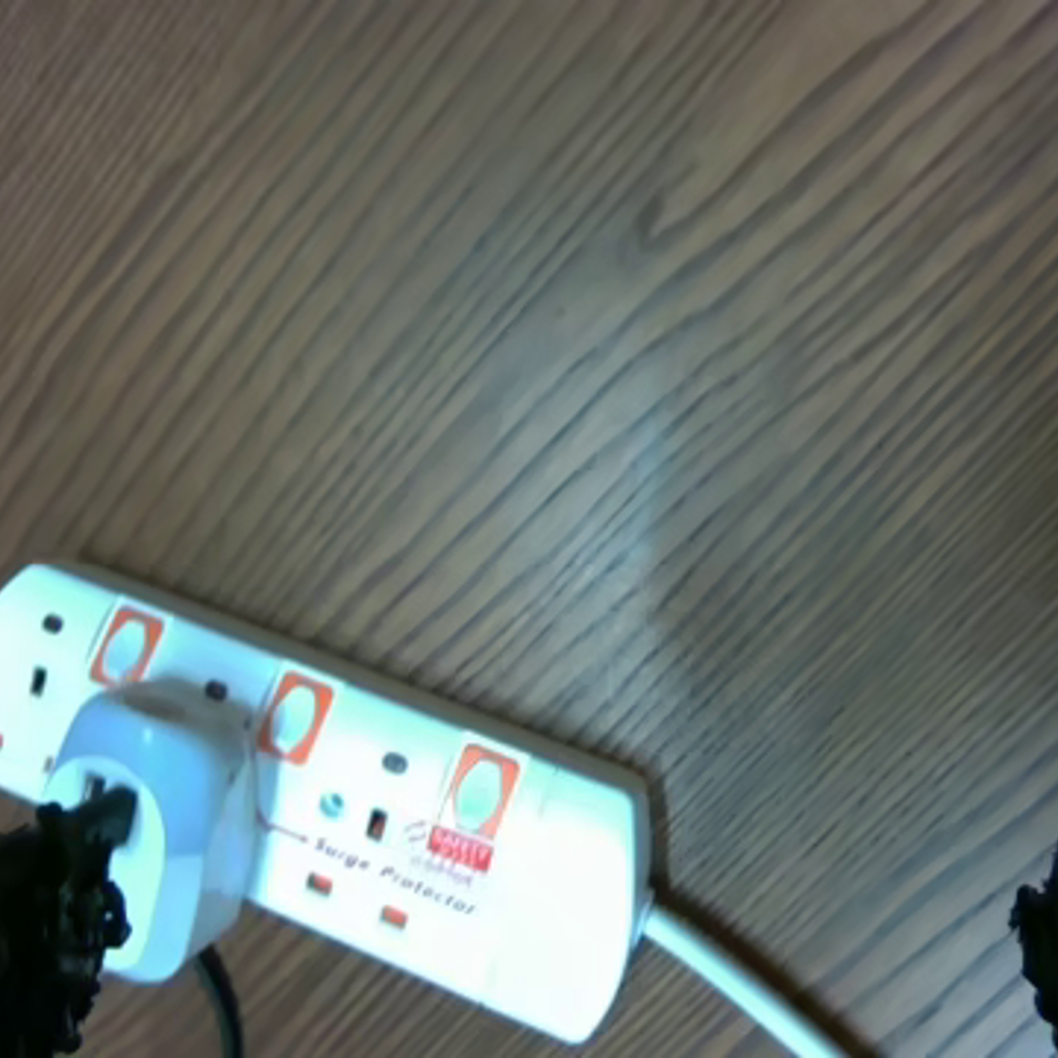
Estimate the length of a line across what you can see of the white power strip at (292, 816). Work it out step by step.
Actual span ≈ 6.8 cm
Opposite edges: (256, 904), (354, 668)
Apparent span = √((354 - 256)² + (904 - 668)²) = 256 px
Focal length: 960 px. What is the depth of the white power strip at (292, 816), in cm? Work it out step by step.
Depth = focal length × actual span / apparent span = 960 × 6.8 / 256 = 25.5 cm
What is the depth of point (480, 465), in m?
0.26
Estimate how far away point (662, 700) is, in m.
0.25
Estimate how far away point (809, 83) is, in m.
0.24
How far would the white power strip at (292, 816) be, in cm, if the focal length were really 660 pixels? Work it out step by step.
Depth = focal length × actual span / apparent span = 660 × 6.8 / 256 = 17.5 cm
